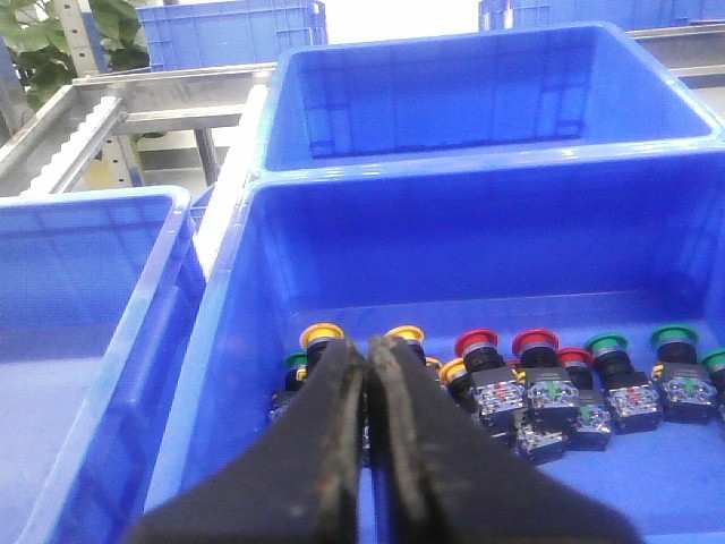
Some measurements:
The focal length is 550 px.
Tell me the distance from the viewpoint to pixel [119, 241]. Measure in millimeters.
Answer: ~517 millimeters
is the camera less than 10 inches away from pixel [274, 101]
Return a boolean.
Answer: false
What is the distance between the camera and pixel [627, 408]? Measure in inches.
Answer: ~17.1 inches
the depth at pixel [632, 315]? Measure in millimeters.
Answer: ~536 millimeters
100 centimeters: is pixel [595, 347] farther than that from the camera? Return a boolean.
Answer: false
